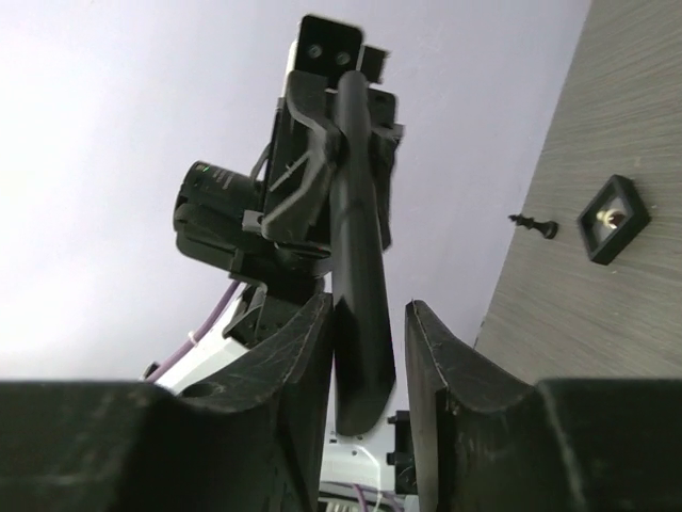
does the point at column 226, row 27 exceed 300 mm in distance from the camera Yep
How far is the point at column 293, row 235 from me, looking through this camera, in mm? 233 mm
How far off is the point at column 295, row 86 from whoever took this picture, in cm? 25.3 cm
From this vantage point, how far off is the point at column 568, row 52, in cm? 72.8 cm
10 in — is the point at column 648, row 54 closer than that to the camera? Nope
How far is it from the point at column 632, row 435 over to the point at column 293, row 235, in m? 0.208 m
